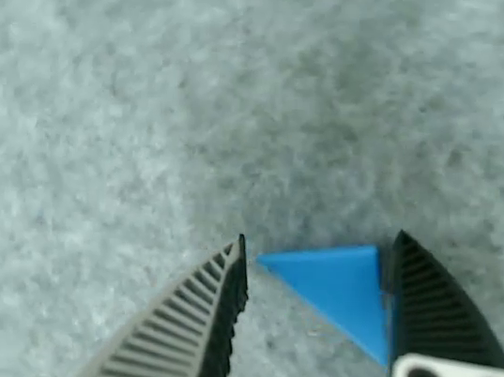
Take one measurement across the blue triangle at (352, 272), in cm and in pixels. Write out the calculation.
Real size ≈ 2.5 cm
Opposite edges: (320, 311), (374, 246)
Apparent size = sqrt((374 - 320)^2 + (311 - 246)^2) = 85 px
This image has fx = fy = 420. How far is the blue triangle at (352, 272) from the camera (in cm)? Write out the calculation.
Distance from the camera = focal length * real size / apparent size = 420 * 2.5 / 85 = 12.4 cm
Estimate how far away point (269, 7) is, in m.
0.121
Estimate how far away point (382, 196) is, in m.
0.120
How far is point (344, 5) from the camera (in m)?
0.119
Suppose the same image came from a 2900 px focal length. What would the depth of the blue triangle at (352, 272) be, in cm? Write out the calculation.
Distance from the camera = focal length * real size / apparent size = 2900 * 2.5 / 85 = 85.3 cm
